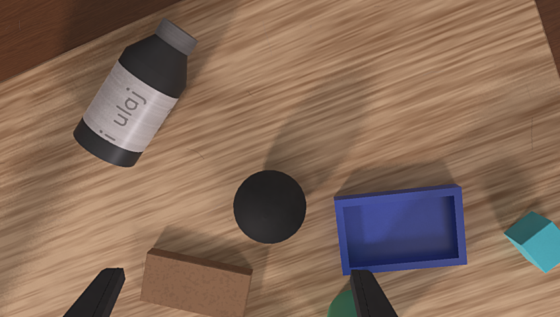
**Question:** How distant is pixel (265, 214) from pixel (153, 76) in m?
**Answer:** 0.126

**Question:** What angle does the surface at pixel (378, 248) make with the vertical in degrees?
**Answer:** 90

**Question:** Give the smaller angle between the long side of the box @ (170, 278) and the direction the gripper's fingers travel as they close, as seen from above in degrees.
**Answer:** 10

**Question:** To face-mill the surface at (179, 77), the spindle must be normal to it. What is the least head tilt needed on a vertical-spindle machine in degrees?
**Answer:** 71

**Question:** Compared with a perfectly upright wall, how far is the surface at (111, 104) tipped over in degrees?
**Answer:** 81

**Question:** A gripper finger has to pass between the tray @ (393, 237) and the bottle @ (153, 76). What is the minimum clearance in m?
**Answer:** 0.147

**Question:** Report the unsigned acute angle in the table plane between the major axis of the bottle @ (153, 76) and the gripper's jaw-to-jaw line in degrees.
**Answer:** 55

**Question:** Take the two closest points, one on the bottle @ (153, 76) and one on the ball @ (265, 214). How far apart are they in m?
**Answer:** 0.078

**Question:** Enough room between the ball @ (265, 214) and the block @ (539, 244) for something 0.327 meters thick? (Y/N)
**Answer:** N

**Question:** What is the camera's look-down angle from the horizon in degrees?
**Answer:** 81

